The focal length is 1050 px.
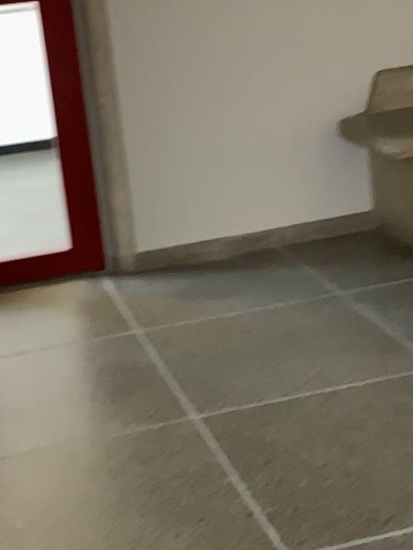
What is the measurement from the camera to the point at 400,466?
7.75 ft

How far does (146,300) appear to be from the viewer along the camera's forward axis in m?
3.60

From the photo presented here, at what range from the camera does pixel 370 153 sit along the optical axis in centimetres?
377

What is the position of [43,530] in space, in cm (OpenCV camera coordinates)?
(-34, 54, 222)

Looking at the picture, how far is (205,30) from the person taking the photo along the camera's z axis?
3.78 meters

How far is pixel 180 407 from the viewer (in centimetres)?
273

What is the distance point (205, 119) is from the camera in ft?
12.7

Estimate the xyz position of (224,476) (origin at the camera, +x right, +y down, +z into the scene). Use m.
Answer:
(0.04, 0.45, 2.38)

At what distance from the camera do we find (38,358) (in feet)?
10.3

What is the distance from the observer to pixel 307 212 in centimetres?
407

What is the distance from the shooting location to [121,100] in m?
3.76
